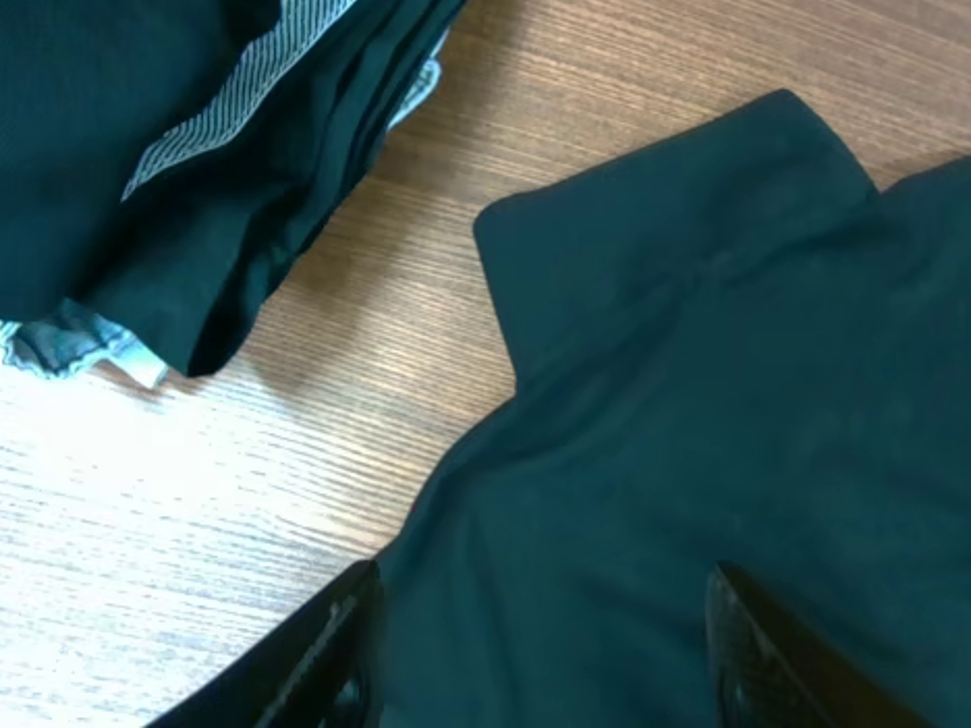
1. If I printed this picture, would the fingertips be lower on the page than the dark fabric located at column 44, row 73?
Yes
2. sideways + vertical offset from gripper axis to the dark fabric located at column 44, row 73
Left by 108 millimetres, then up by 64 millimetres
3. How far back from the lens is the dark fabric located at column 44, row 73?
Roughly 143 millimetres
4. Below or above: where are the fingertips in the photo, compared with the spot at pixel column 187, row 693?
Above
